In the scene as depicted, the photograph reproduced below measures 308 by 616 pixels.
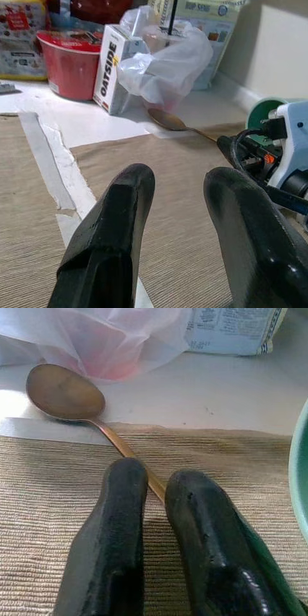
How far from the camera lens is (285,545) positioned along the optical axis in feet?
0.369

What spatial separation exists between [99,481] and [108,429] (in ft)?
0.122

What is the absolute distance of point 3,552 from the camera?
0.095 metres

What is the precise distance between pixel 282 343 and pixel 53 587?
284 millimetres

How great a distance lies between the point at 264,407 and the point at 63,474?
0.456ft

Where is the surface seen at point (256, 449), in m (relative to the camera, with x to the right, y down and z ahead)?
(0.053, -0.006, 0.156)

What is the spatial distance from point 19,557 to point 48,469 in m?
0.044

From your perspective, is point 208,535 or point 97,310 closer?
point 208,535

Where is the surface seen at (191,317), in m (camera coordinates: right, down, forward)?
(0.032, -0.123, 0.247)

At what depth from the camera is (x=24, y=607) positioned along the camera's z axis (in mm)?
83

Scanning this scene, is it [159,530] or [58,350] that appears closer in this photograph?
[159,530]

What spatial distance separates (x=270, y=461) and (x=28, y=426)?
12.6cm

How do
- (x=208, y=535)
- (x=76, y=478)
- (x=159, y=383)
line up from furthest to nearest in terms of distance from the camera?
1. (x=159, y=383)
2. (x=76, y=478)
3. (x=208, y=535)

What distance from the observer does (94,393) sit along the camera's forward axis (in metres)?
0.176

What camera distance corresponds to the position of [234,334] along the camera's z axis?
0.259 meters

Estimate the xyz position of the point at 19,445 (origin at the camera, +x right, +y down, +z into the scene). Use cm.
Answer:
(-6.6, -0.8, 13.8)

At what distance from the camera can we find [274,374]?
241 mm

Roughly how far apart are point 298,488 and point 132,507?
0.077 metres

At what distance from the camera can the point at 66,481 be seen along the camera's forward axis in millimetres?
124

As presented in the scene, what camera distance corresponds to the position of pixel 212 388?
8.34 inches

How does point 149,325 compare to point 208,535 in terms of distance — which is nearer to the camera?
point 208,535

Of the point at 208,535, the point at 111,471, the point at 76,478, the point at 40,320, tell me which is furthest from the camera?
the point at 40,320

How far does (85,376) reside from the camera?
190 mm
